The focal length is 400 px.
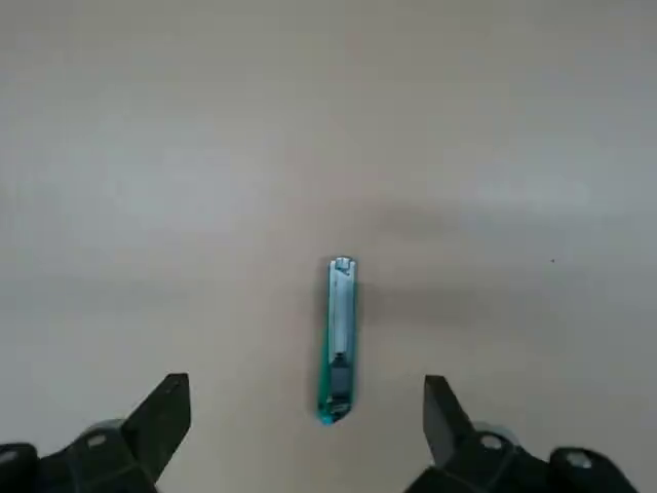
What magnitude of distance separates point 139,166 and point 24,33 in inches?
5.89

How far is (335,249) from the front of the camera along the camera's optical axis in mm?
386

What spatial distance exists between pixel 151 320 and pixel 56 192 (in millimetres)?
148

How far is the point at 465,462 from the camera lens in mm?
88

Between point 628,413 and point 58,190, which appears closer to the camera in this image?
point 58,190

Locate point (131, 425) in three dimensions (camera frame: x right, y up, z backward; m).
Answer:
(-0.054, -0.047, -0.107)

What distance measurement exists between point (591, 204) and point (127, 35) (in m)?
0.465

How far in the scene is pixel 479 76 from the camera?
1.215ft

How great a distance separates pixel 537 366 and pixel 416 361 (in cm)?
12.6

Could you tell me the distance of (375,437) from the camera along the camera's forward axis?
410 millimetres

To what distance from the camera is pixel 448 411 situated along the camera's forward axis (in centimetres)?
11.1

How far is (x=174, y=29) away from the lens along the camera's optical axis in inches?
14.03

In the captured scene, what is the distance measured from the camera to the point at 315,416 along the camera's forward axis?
0.405 metres

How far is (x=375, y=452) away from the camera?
412 millimetres

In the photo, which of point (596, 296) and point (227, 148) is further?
point (596, 296)

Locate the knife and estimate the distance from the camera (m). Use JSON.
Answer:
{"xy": [339, 341], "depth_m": 0.386}

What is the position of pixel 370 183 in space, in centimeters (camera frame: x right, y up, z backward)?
(3.8, 6.5, -37.9)

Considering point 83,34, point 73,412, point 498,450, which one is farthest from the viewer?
point 73,412
